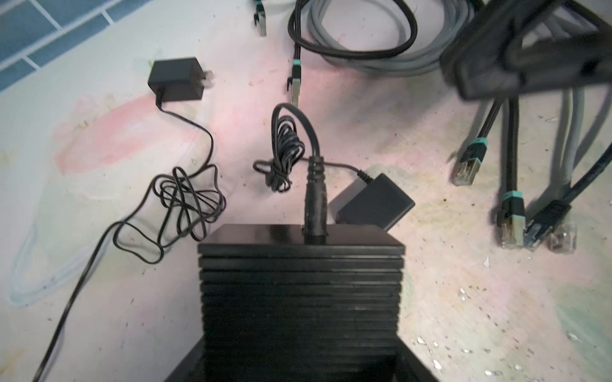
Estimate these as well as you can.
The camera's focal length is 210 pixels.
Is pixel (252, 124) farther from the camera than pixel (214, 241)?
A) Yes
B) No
A)

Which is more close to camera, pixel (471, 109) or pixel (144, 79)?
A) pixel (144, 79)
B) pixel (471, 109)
B)

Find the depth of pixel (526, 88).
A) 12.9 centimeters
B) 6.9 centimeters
B)

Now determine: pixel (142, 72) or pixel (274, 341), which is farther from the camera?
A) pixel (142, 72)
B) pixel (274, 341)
A)

